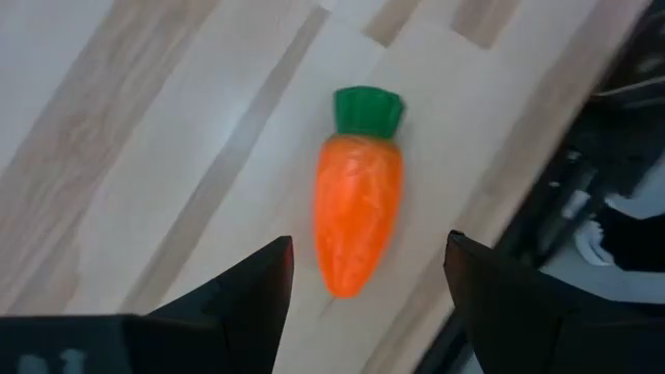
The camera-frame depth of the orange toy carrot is 13.5 cm.
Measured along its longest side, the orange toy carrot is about 9.0 cm.
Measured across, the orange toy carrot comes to 3.5 cm.
